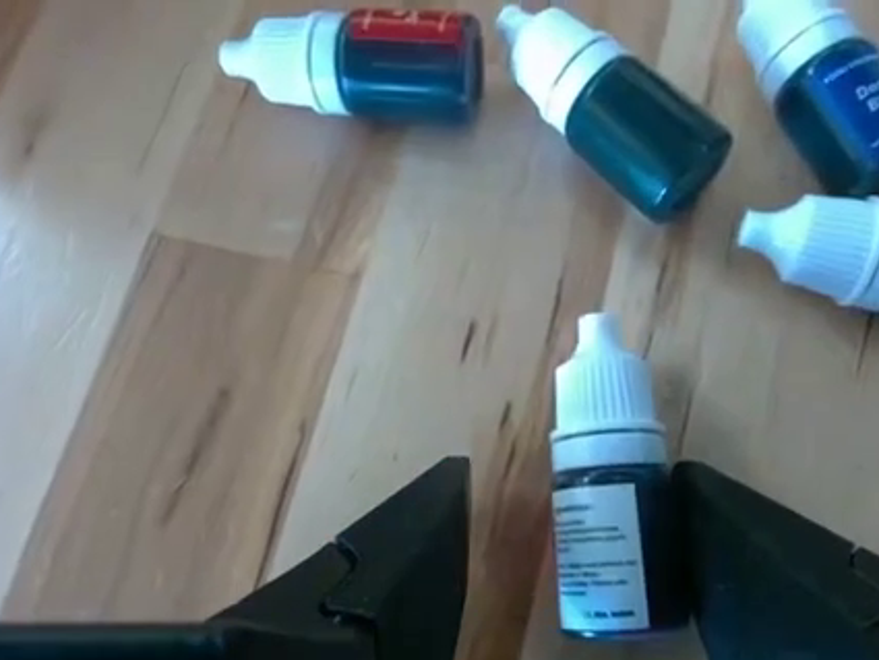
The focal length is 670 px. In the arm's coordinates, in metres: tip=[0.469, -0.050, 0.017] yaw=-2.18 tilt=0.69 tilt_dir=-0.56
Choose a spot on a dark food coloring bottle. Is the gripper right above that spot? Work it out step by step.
Dark food coloring bottle: pixel (607, 518)
Spot straight below the gripper: (585, 494)
Gap right in the image ≈ 0.003 m
Gap up in the image ≈ -0.005 m
Image right, in the arm's axes = (cos(yaw), sin(yaw)) = (cos(-2.18), sin(-2.18)) = (-0.572, -0.820)
Image up, in the arm's axes = (-sin(yaw), cos(yaw)) = (0.820, -0.572)
Move = gap right × image right + gap up × image up = 0.003 × (-0.572, -0.820) + (-0.005) × (0.820, -0.572) = (-0.006, 0.000) m
New position = tip + move = (0.469, -0.050) + (-0.006, 0.000) = (0.463, -0.050) m
Distance to move = √((-0.006)² + 0.000²) = 0.006 m
Lined up (within 0.02 m)? 0.006 < 0.02, so yes
